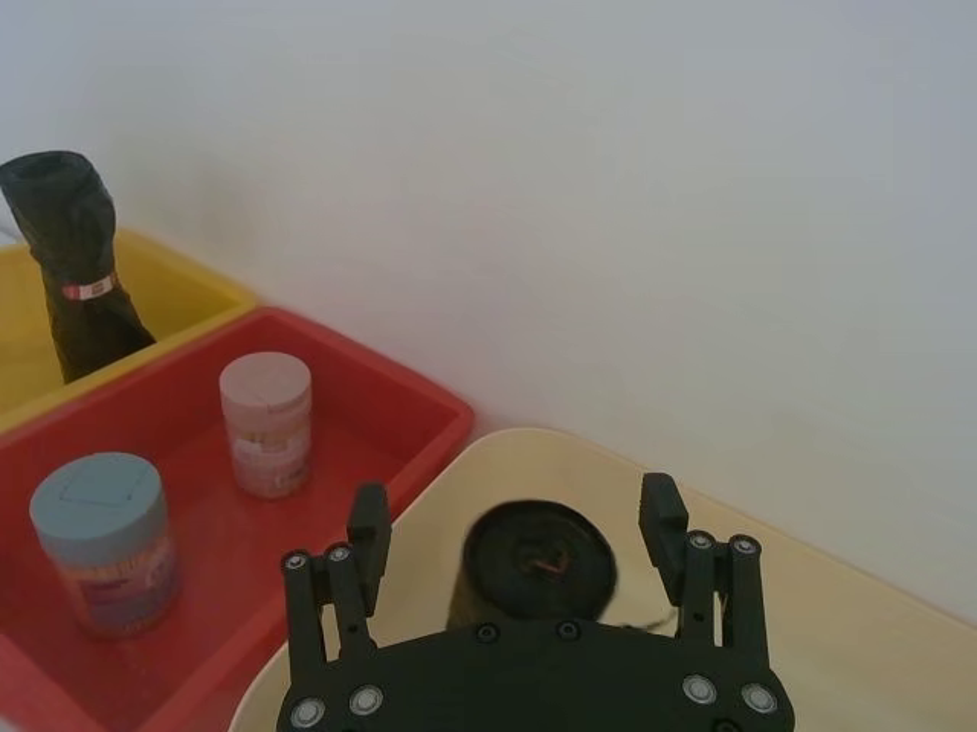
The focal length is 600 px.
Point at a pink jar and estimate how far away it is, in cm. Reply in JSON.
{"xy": [266, 388], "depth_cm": 32.9}
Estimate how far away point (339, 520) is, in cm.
35.8
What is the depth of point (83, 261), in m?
0.35
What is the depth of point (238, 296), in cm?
41.8
